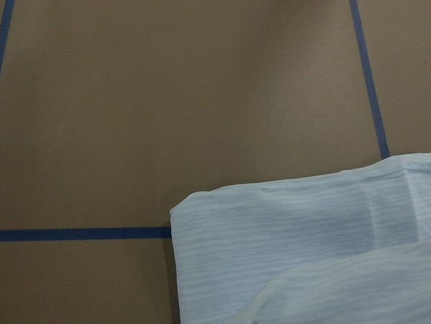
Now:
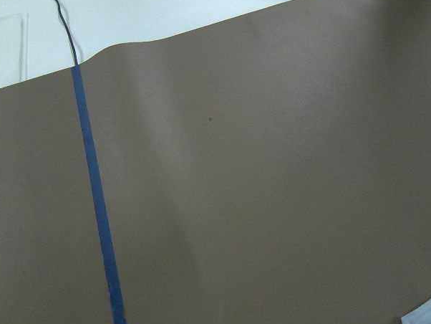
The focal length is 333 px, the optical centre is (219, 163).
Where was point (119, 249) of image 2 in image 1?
[10, 51]
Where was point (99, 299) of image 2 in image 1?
out of view
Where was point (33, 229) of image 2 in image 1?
out of view
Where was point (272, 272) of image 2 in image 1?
[121, 101]
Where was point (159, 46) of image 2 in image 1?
out of view
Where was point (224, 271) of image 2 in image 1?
[85, 89]
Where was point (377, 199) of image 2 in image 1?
[224, 79]
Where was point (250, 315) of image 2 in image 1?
[92, 122]
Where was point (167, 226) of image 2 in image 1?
[55, 46]
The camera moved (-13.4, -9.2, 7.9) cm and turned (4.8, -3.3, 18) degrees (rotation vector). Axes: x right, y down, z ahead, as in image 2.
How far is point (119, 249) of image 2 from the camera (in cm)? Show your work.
Match in image 1: (10, 51)
Lens distortion: small
With the camera's turn undone = (10, 51) rotated by (-4.8, 3.3, -18) degrees = (20, 147)
Parallax in y = 147 - 249 = -102 px
Pixels from centre = 147 - 163 = -16 px
Depth = (focal length · move down - pixels from centre · move ahead) / parallax = (333 · (-9.2) - (-16) · 7.9) / (-102) = (-3063.6 - (-126.4)) / (-102) = -2937.2 / (-102) = 28.8 cm
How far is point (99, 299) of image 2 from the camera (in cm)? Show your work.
Match in image 1: out of view, so can't triangulate
Depth by eye ≈ 27.0 cm
